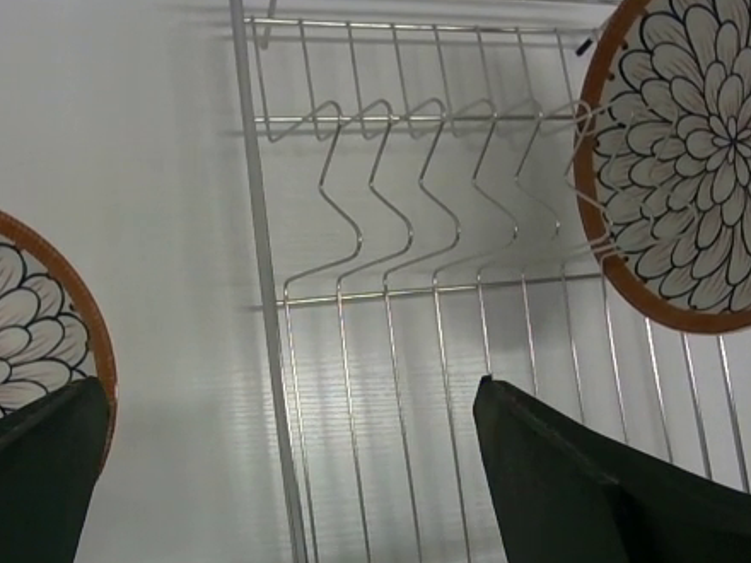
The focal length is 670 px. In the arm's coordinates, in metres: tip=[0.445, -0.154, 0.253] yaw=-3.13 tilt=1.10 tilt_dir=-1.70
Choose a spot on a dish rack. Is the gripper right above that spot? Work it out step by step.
Dish rack: pixel (410, 77)
Going straight down, the gripper lands at: (192, 428)
Gap right in the picture ≈ 0.133 m
Gap up in the picture ≈ 0.228 m
Picture right, in the arm's axes = (cos(yaw), sin(yaw)) = (cos(-3.13), sin(-3.13)) = (-1.000, -0.012)
Picture up, in the arm's axes = (-sin(yaw), cos(yaw)) = (0.012, -1.000)
Move = gap right × picture right + gap up × picture up = 0.133 × (-1.000, -0.012) + 0.228 × (0.012, -1.000) = (-0.130, -0.230) m
Target = tip + move = (0.445, -0.154) + (-0.130, -0.230) = (0.315, -0.384) m
Distance to move = √((-0.130)² + (-0.230)²) = 0.264 m
Lined up (within 0.02 m)? 0.264 ≥ 0.02, so no
